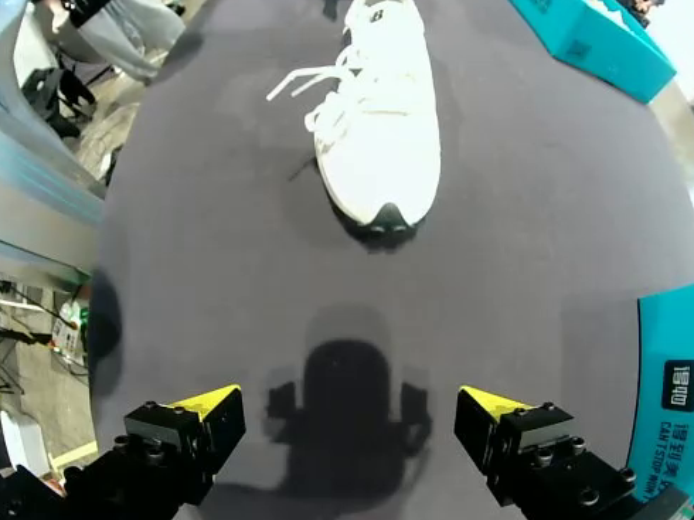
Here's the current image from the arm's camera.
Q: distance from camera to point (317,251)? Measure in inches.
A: ~9.8 inches
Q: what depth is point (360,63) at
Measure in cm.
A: ~20.6 centimetres
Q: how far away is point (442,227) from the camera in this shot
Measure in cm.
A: ~25.1 centimetres
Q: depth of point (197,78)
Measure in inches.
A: ~12.4 inches
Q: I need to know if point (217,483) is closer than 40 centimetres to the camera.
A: yes
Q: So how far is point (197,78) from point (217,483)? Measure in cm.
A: ~47.6 centimetres
